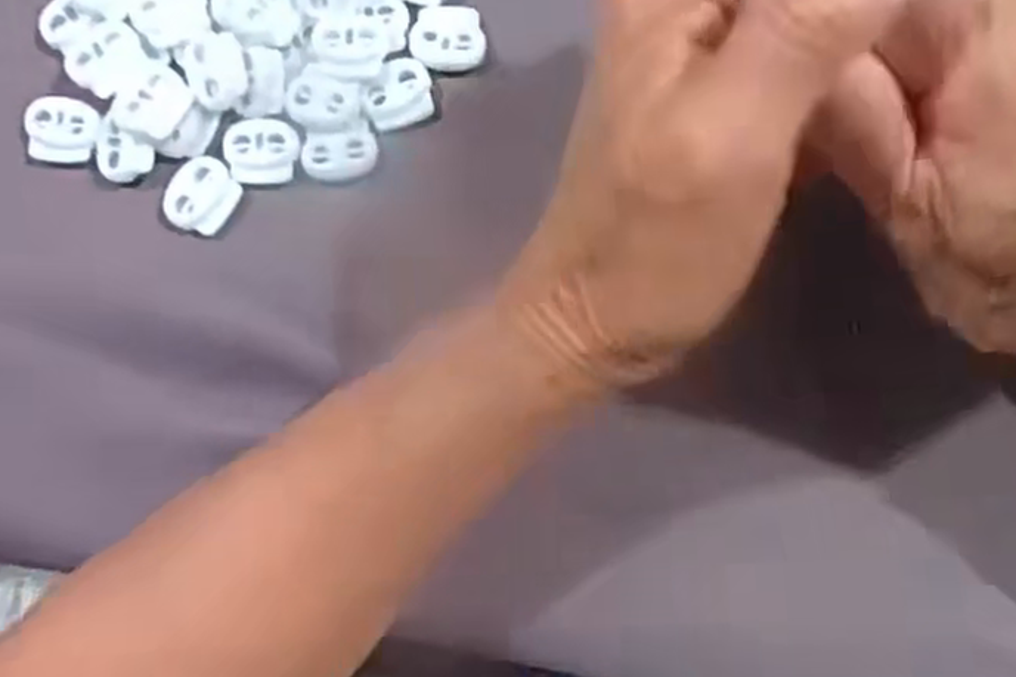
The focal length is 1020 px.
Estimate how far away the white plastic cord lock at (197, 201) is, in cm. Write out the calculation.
Edge pixels: (222, 161), (178, 231)
Real span: about 2.4 cm
Apparent span = sqrt((222 - 178)^2 + (231 - 161)^2) = 83 px
Depth = focal length * real span / apparent span = 1020 * 2.4 / 83 = 29.5 cm
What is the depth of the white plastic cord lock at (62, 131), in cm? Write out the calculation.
Edge pixels: (23, 129), (100, 129)
Real span: about 2.3 cm
Apparent span = 100 - 23 = 77 px
Depth = focal length * real span / apparent span = 1020 * 2.3 / 77 = 30.5 cm
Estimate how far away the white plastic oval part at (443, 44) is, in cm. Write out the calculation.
Edge pixels: (407, 43), (487, 43)
Real span: about 2.4 cm
Apparent span = 487 - 407 = 80 px
Depth = focal length * real span / apparent span = 1020 * 2.4 / 80 = 30.6 cm
